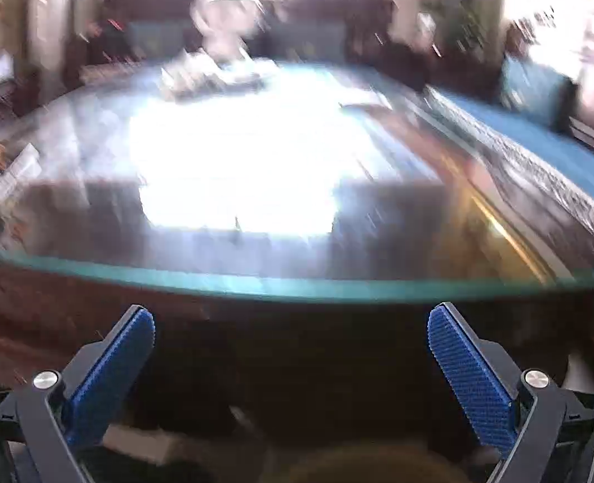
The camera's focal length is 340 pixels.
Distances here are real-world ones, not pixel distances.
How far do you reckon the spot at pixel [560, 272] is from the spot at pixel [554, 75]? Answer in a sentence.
Between the spot at pixel [560, 272] and the spot at pixel [554, 75], the distance is 1.552 meters.

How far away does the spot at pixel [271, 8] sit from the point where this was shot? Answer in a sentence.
Relative to the camera, the spot at pixel [271, 8] sits at a depth of 1.987 meters.

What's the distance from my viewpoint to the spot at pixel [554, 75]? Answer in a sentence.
The estimated depth of the spot at pixel [554, 75] from the camera is 1.154 meters.

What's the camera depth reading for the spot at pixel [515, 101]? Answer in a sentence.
The picture puts the spot at pixel [515, 101] at a depth of 1.414 meters.

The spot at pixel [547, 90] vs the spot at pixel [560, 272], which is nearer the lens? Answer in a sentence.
Of the spot at pixel [547, 90] and the spot at pixel [560, 272], the camera is closer to the spot at pixel [560, 272].

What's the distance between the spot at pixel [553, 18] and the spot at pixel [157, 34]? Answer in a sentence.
The Euclidean distance from the spot at pixel [553, 18] to the spot at pixel [157, 34] measures 2.495 meters.

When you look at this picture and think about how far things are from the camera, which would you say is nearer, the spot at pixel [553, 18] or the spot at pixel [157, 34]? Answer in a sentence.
Looking at the spot at pixel [553, 18] and the spot at pixel [157, 34], the camera sits closer to the spot at pixel [553, 18].

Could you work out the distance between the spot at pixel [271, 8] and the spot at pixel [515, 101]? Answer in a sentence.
The distance of the spot at pixel [271, 8] from the spot at pixel [515, 101] is about 1.716 meters.

